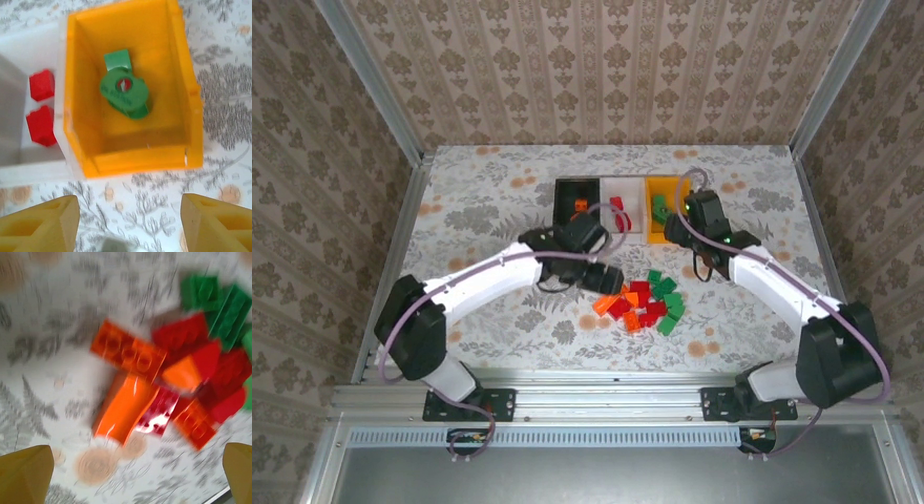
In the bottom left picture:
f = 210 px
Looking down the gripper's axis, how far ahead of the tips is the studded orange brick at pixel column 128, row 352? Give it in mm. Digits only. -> 103
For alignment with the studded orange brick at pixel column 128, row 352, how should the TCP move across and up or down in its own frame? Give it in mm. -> left by 7; up by 14
